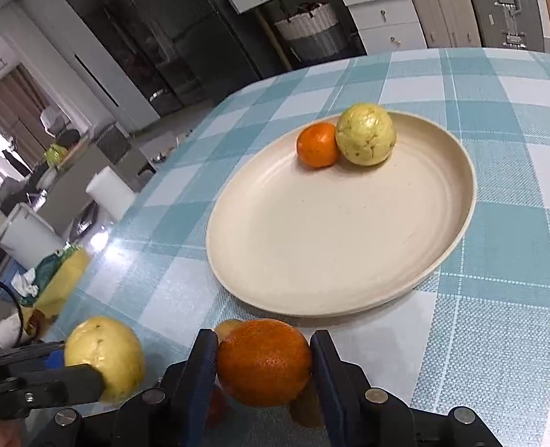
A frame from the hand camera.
- Does the camera see the spot at (458, 303) at a greater distance than the yellow-green fruit at (366, 134)?
- Nope.
- The spot at (165, 137) is further than the cream plate at (327, 261) by how much (meters)?
- Around 2.284 m deeper.
- Looking at this photo, is the spot at (302, 164) or the spot at (343, 50) farther from where the picture was taken?
- The spot at (343, 50) is the more distant one.
- Find out if the spot at (190, 72) is farther than 1 m from the camera
- Yep.
- I'd like the distance from the camera to the spot at (236, 202). Use meters.
- The camera is 0.270 m from the spot at (236, 202).
- How far is the spot at (287, 60) from where the picture was taken (meters)?
- About 1.986 m from the camera.
